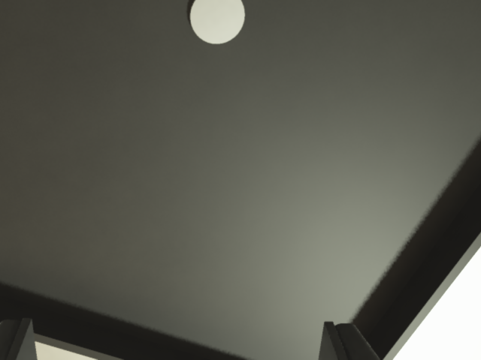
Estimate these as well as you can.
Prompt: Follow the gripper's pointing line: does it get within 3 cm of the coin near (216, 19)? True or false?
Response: false

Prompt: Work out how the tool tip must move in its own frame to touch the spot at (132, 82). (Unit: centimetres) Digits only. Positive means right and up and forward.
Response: (-1.8, 3.2, 10.7)

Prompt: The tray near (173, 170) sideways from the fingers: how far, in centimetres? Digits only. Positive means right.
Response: -0.2

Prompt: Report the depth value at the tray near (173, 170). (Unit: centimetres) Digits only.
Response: 22.2

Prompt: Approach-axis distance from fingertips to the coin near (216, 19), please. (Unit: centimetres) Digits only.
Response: 10.6

